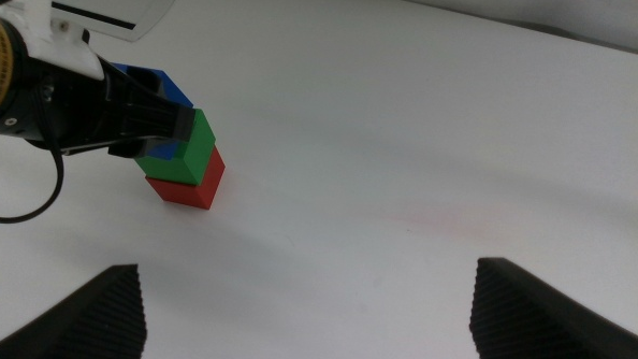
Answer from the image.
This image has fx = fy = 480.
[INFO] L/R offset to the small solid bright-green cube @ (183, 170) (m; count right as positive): -0.101
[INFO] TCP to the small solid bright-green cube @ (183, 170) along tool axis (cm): 28.7
